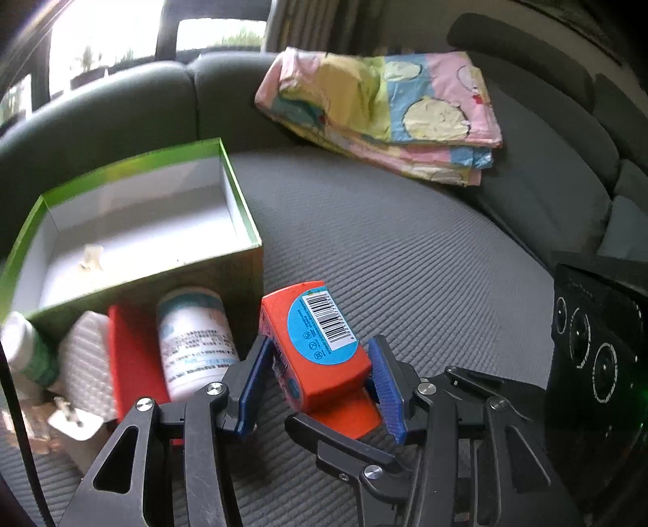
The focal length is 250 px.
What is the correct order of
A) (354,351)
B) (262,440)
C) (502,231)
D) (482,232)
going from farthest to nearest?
(502,231) → (482,232) → (262,440) → (354,351)

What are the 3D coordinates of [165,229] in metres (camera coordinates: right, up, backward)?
(-0.183, 0.055, -0.247)

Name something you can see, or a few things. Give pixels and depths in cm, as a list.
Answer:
- orange box [316, 345]: 10.9 cm
- white bottle [195, 341]: 12.8 cm
- grey ribbed cushion [405, 251]: 30.4 cm
- open green box [236, 193]: 20.5 cm

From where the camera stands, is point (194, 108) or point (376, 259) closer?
point (376, 259)

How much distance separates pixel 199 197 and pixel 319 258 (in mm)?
183

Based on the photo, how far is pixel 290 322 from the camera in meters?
0.114

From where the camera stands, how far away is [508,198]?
17.45 inches

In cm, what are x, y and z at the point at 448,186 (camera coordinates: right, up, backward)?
(30.7, 21.7, -51.9)

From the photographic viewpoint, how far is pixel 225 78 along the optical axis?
343 mm

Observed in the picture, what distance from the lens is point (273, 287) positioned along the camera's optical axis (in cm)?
22.7

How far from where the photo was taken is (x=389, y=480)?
6.4cm

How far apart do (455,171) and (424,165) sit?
0.248ft

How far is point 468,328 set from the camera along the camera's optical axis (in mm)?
240

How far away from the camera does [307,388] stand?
3.79 inches

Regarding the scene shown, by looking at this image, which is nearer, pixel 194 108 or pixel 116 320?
pixel 116 320

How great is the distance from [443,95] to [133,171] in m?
0.666

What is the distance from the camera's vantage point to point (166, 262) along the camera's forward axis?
0.219 metres

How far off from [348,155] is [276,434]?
0.516m
